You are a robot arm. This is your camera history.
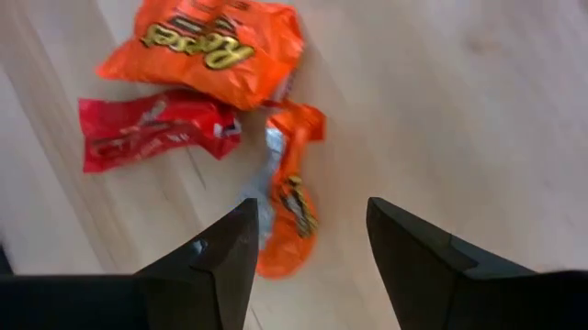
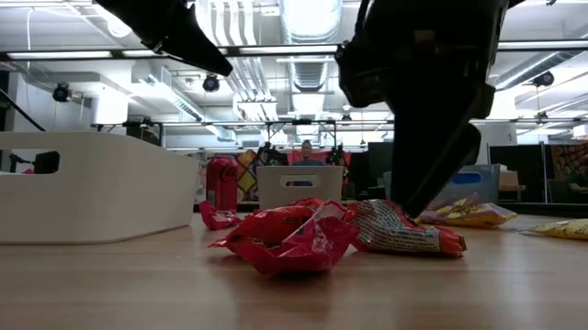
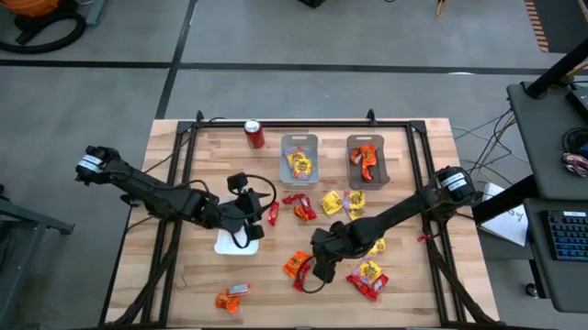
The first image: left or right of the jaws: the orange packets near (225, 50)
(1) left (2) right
1
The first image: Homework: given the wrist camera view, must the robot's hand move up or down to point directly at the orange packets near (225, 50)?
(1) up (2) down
1
